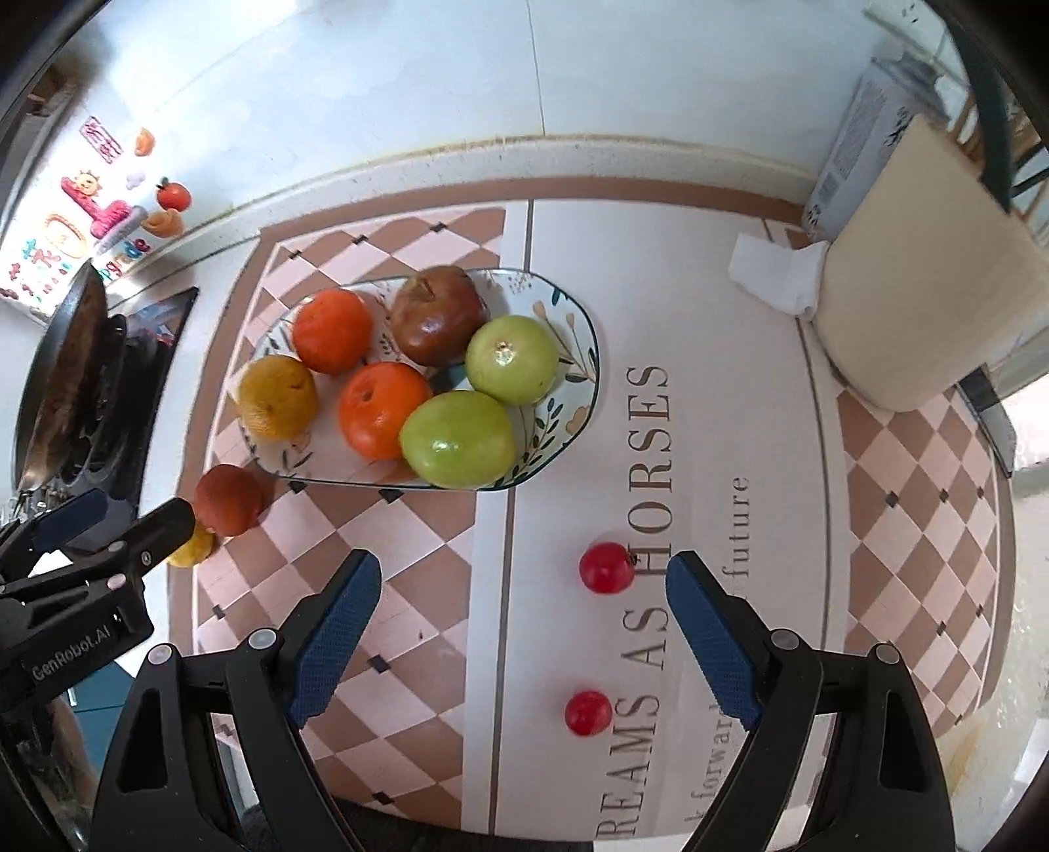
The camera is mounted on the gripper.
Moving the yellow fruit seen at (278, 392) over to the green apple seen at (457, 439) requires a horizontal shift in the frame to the right.
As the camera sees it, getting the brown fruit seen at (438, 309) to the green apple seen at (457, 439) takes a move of 1.6cm to the right, 7.8cm down and 2.3cm back.
